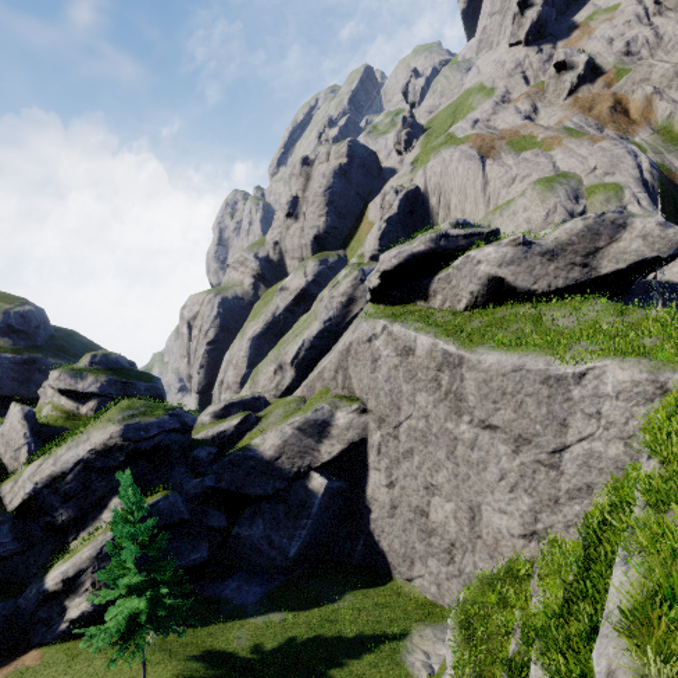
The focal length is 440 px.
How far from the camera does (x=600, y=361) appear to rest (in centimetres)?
1869

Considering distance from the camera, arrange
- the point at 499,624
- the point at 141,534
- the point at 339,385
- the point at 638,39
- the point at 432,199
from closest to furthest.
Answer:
the point at 499,624 < the point at 141,534 < the point at 339,385 < the point at 432,199 < the point at 638,39

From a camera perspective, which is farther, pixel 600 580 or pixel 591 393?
pixel 591 393

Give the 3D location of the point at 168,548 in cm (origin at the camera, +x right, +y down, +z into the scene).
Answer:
(-1081, 1328, 2688)

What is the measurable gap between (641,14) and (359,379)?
73380mm

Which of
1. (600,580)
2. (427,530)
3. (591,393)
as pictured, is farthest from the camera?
(427,530)

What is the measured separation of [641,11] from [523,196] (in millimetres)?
49712

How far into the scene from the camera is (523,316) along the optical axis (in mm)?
26600

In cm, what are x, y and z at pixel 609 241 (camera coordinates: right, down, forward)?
(1712, -612, 2954)

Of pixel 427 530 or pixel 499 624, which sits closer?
pixel 499 624

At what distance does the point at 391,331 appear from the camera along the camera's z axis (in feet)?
96.0

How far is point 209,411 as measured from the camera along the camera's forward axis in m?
36.0

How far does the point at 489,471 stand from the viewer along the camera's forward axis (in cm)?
2223

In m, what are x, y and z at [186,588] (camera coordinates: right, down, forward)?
(-7.58, 12.41, 20.98)

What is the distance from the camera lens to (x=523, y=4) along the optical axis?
2965 inches

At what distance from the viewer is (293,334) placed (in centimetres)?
4574

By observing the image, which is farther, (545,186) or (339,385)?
(545,186)

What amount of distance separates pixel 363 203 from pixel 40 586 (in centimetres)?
6776

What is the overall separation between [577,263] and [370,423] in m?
16.9

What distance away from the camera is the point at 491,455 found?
22.2m

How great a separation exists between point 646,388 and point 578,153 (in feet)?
128

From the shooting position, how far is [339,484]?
106ft

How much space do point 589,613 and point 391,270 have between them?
78.0 ft
